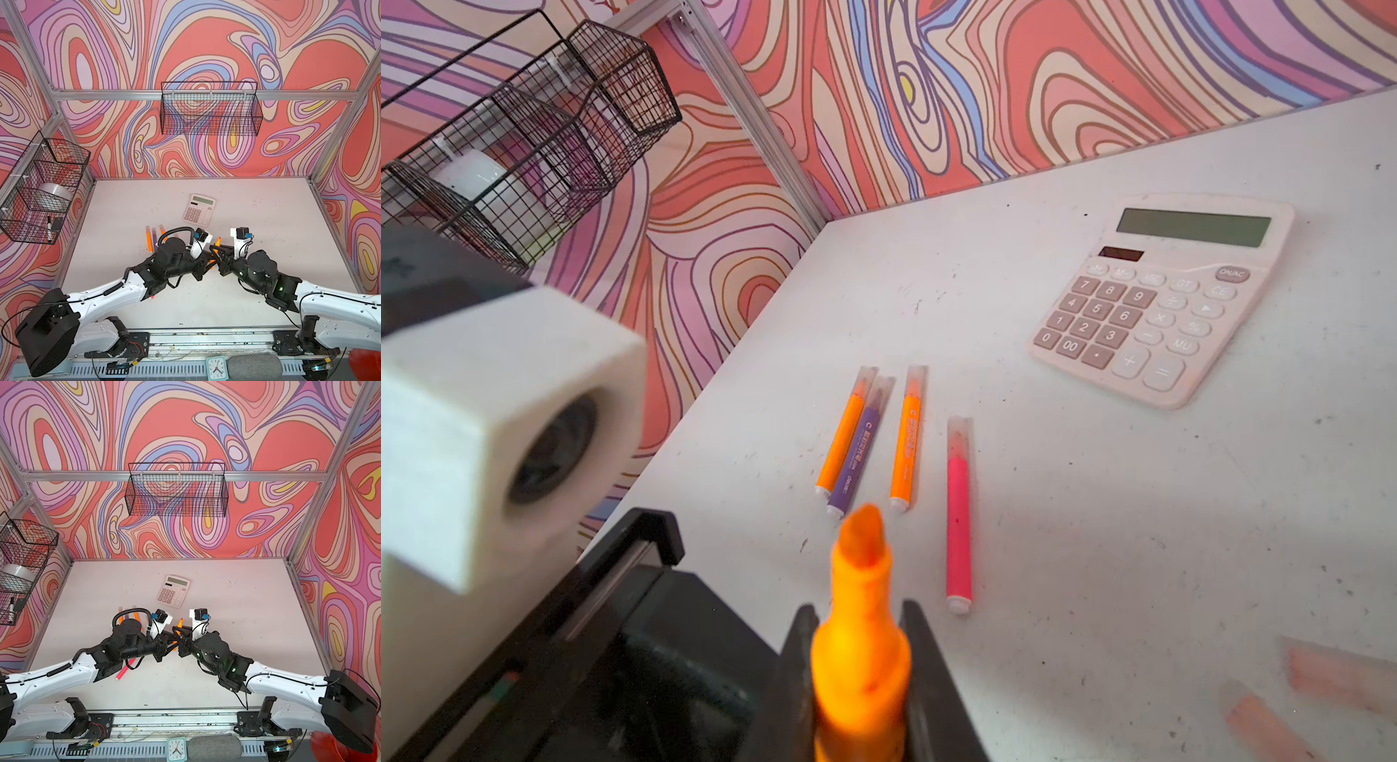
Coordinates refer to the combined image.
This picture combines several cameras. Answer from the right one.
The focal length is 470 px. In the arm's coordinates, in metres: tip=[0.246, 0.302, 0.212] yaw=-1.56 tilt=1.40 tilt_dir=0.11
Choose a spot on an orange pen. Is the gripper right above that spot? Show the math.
Orange pen: at (862, 566)
Where the gripper would land: (846, 628)
Gap right in the image ≈ 0.022 m
Gap up in the image ≈ -0.011 m (measured parallel to the ground, though from here the point appears above the landing spot)
Image right, in the arm's axes = (cos(yaw), sin(yaw)) = (cos(-1.56), sin(-1.56)) = (0.011, -1.000)
Image up, in the arm's axes = (-sin(yaw), cos(yaw)) = (1.000, 0.011)
Move = gap right × image right + gap up × image up = 0.022 × (0.011, -1.000) + (-0.011) × (1.000, 0.011) = (-0.011, -0.022) m
New position = tip + move = (0.246, 0.302) + (-0.011, -0.022) = (0.235, 0.280) m
Distance to move = √((-0.011)² + (-0.022)²) = 0.025 m
Lined up (within 0.02 m)? 0.025 ≥ 0.02, so no
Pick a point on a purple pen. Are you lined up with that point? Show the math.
Purple pen: at (859, 445)
Where the gripper would land: (846, 628)
Gap right in the image ≈ -0.099 m (measured parallel to the ground, though from here the point appears right of the landing spot)
Gap up in the image ≈ 0.235 m
Image right, in the arm's axes = (cos(yaw), sin(yaw)) = (cos(-1.56), sin(-1.56)) = (0.011, -1.000)
Image up, in the arm's axes = (-sin(yaw), cos(yaw)) = (1.000, 0.011)
Move = gap right × image right + gap up × image up = -0.099 × (0.011, -1.000) + 0.235 × (1.000, 0.011) = (0.234, 0.102) m
New position = tip + move = (0.246, 0.302) + (0.234, 0.102) = (0.480, 0.404) m
Distance to move = √(0.234² + 0.102²) = 0.255 m
Lined up (within 0.02 m)? 0.255 ≥ 0.02, so no
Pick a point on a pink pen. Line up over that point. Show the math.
Pink pen: at (957, 516)
Where the gripper would land: (846, 628)
Gap right in the image ≈ -0.025 m (measured parallel to the ground, though from here the point appears right of the landing spot)
Gap up in the image ≈ 0.140 m
Image right, in the arm's axes = (cos(yaw), sin(yaw)) = (cos(-1.56), sin(-1.56)) = (0.011, -1.000)
Image up, in the arm's axes = (-sin(yaw), cos(yaw)) = (1.000, 0.011)
Move = gap right × image right + gap up × image up = -0.025 × (0.011, -1.000) + 0.140 × (1.000, 0.011) = (0.140, 0.027) m
New position = tip + move = (0.246, 0.302) + (0.140, 0.027) = (0.386, 0.329) m
Distance to move = √(0.140² + 0.027²) = 0.143 m
Lined up before moving (within 0.02 m)? 0.143 ≥ 0.02, so no
